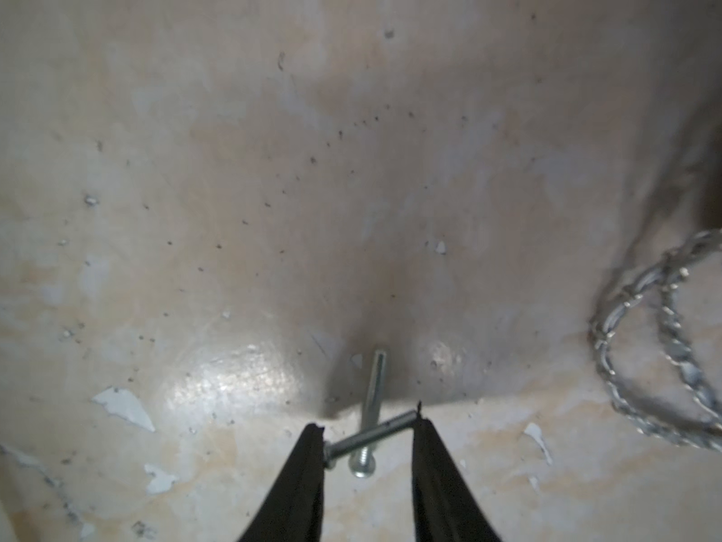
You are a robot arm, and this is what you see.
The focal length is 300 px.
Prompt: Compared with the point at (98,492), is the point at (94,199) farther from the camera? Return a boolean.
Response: false

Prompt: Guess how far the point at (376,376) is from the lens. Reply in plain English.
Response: The camera is separated from the point at (376,376) by 10.2 cm.

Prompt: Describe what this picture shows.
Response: Two dark gripper fingers hold a metal screw or bolt above a similar one on a speckled beige surface, with a loop of twisted silvery cord off to the right.

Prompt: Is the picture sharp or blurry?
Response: It is somewhat soft and blurry overall.

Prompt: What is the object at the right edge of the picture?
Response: It is a looped, twisted silvery cord or wire.

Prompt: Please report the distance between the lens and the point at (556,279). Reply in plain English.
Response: From the lens, the point at (556,279) is about 9.9 cm away.

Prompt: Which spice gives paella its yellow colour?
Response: Saffron

